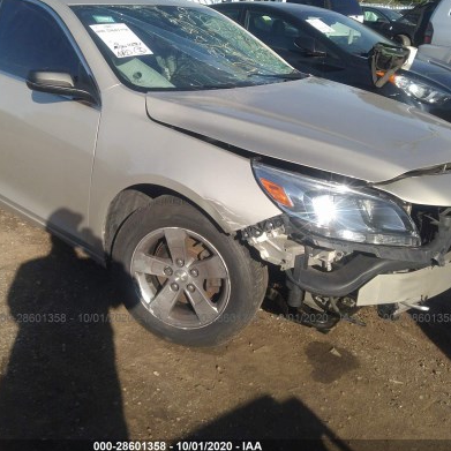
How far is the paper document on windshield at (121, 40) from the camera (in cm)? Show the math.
Opposite edges: (90, 25), (153, 53)
Actual size ≈ 39.3 cm
Size in pixels = √((153 - 90)² + (53 - 25)²) = 69 px
Focal length ≈ 580 px
Depth = focal length · actual size / size in pixels = 580 · 39.3 / 69 = 330.3 cm
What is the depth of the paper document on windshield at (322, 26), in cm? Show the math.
Opposite edges: (309, 18), (331, 33)
Actual size ≈ 30.3 cm
Size in pixels = √((331 - 309)² + (33 - 18)²) = 27 px
Depth = focal length · actual size / size in pixels = 580 · 30.3 / 27 = 650.9 cm
